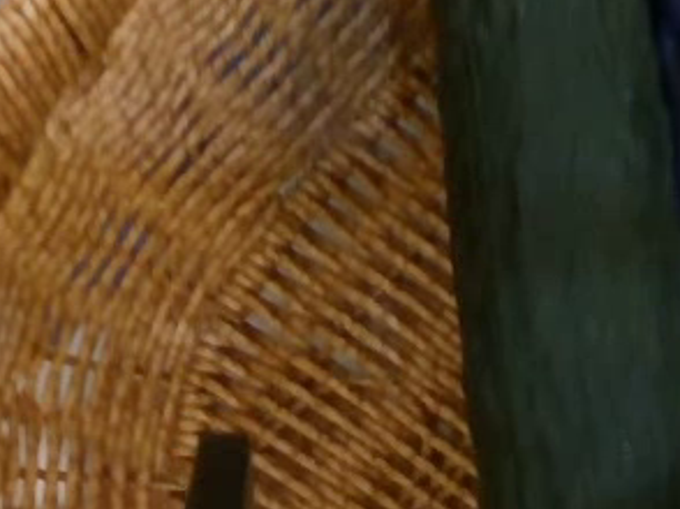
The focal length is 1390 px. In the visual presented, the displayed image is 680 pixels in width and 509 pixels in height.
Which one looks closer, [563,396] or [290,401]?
[563,396]

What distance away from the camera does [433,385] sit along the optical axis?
0.28 meters

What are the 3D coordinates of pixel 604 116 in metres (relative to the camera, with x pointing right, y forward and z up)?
(0.044, 0.232, 0.023)

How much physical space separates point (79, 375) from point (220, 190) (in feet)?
0.15

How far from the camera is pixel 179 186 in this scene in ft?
0.90

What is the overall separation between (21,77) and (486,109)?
8.0 cm

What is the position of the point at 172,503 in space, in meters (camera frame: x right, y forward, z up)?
(-0.034, 0.280, -0.050)

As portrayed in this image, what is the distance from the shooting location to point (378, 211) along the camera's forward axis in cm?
28.6

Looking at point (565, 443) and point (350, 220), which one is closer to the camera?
point (565, 443)

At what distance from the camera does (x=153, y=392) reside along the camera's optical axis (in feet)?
0.92

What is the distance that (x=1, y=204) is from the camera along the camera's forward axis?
0.25 metres

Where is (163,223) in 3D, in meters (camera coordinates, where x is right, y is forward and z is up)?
(-0.035, 0.274, 0.006)

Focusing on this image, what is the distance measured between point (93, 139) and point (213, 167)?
0.03m

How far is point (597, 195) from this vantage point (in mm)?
228

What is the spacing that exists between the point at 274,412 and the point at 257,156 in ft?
0.17

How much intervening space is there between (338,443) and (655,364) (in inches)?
3.15

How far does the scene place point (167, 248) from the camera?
27.6cm

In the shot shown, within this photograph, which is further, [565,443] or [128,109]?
[128,109]

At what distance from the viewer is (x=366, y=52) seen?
11.08 inches

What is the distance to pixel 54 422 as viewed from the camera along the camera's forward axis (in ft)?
0.88

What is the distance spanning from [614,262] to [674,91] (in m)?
0.04
